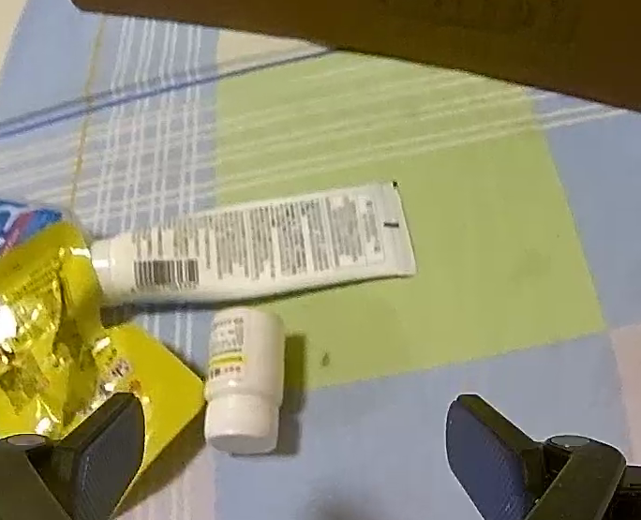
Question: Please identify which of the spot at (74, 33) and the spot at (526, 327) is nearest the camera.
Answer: Out of the spot at (74, 33) and the spot at (526, 327), closest to the camera is the spot at (526, 327).

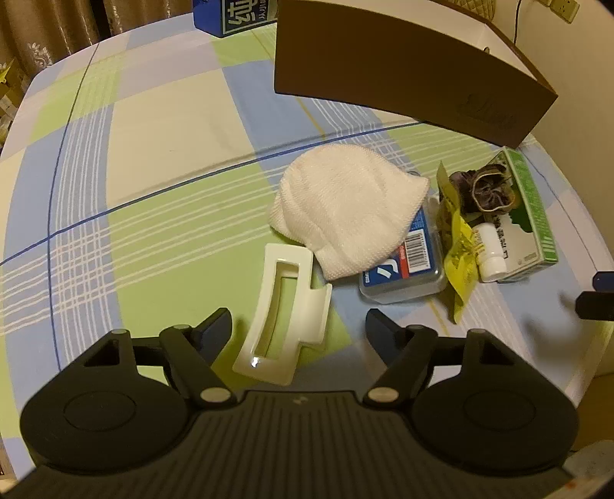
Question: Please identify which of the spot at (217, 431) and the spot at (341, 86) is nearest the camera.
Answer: Out of the spot at (217, 431) and the spot at (341, 86), closest to the camera is the spot at (217, 431).

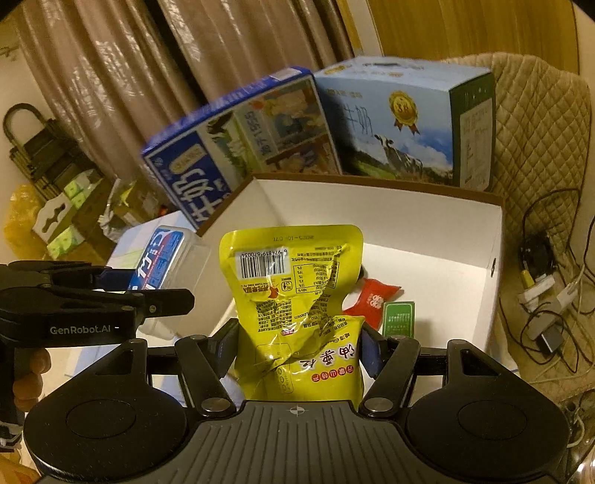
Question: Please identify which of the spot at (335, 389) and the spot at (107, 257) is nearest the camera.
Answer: Out of the spot at (335, 389) and the spot at (107, 257), closest to the camera is the spot at (335, 389).

